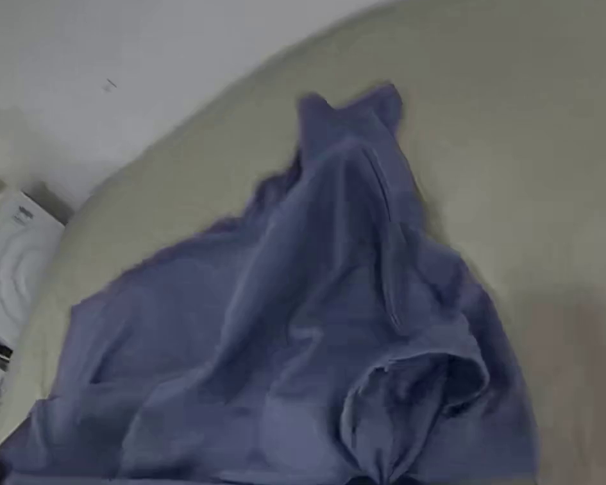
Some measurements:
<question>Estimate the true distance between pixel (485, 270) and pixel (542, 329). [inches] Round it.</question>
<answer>2</answer>
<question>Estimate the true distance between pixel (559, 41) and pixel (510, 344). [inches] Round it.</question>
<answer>14</answer>
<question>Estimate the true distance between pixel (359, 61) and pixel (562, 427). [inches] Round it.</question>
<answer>22</answer>
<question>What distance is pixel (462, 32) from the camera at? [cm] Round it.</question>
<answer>43</answer>
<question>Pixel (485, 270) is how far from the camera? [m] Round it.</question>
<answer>0.19</answer>
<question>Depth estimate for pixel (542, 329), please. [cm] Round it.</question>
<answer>15</answer>
